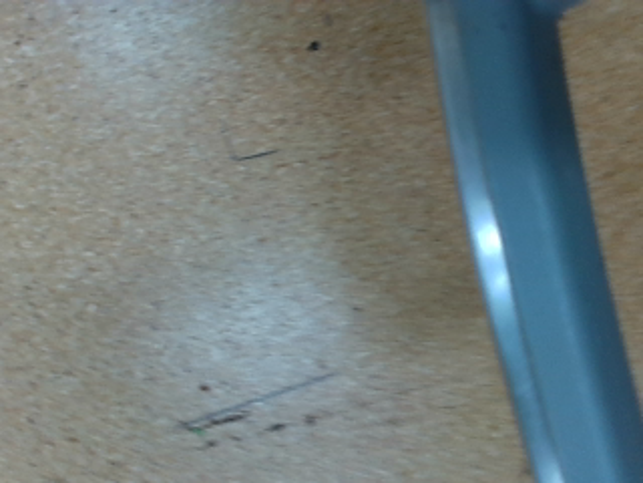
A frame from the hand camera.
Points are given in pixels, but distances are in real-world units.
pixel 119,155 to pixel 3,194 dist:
4.1 cm
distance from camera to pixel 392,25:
22.5 cm
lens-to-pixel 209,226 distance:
22.1 cm
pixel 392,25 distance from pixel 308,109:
4.4 cm
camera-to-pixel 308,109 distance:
22.3 cm
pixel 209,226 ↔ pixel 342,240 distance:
4.8 cm
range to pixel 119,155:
21.7 cm
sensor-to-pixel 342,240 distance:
22.7 cm
